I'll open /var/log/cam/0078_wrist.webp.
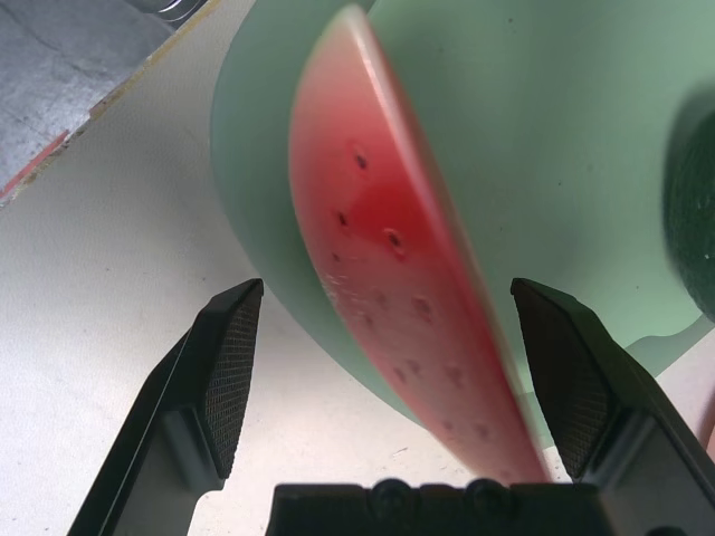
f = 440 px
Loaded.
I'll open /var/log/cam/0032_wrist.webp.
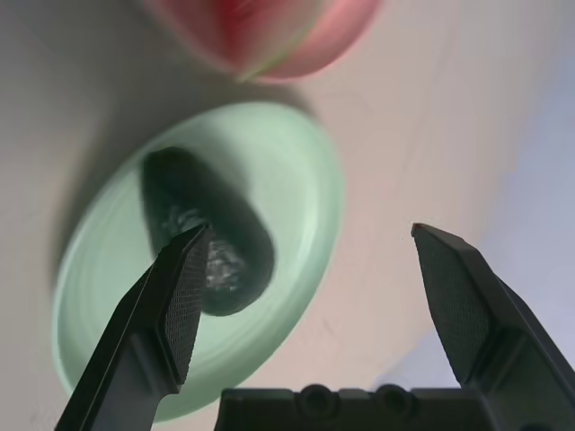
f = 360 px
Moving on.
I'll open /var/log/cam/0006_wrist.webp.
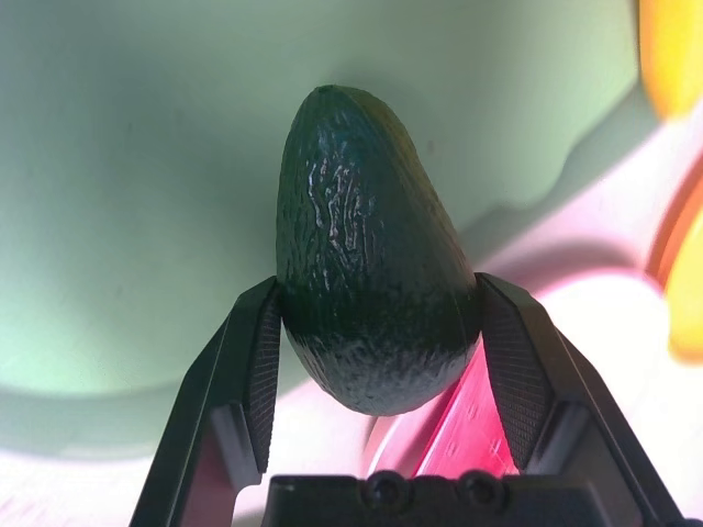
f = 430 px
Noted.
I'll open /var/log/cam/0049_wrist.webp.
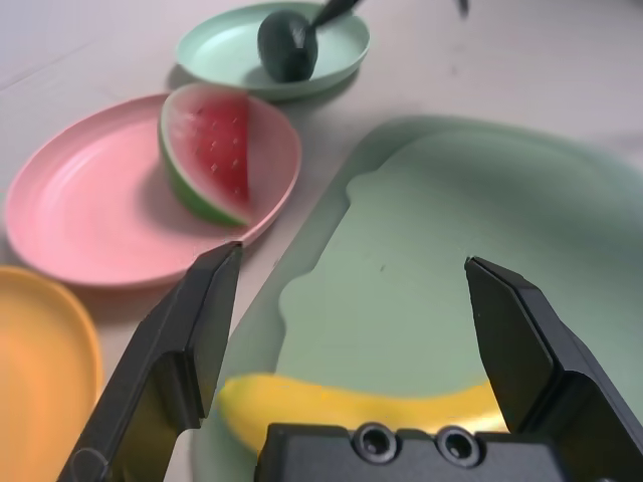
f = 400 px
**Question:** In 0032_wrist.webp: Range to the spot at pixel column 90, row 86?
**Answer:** The camera is 13.9 centimetres from the spot at pixel column 90, row 86.

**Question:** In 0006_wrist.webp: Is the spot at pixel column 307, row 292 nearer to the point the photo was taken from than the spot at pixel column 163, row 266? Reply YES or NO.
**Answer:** YES

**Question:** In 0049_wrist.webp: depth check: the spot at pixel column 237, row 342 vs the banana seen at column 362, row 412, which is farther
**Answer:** The spot at pixel column 237, row 342 is further away.

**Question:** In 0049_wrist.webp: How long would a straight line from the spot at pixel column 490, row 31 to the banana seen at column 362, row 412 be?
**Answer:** roughly 47.2 centimetres

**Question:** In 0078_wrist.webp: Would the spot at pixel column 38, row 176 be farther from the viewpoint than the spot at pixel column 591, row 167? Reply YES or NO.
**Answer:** NO

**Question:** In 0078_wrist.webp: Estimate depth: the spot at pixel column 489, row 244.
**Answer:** 16.5 centimetres, roughly.

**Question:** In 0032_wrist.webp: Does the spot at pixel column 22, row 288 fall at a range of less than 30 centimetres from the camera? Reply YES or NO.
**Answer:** YES

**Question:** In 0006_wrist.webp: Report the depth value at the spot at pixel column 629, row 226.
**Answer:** Its depth is about 21.9 centimetres.

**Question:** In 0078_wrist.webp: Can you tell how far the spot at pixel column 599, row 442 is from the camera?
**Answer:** Around 7.8 centimetres.

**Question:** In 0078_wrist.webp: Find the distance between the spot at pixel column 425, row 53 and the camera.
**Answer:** Around 14.0 centimetres.

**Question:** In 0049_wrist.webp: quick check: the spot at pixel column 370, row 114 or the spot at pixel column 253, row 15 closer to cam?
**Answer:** The nearer one is the spot at pixel column 370, row 114.

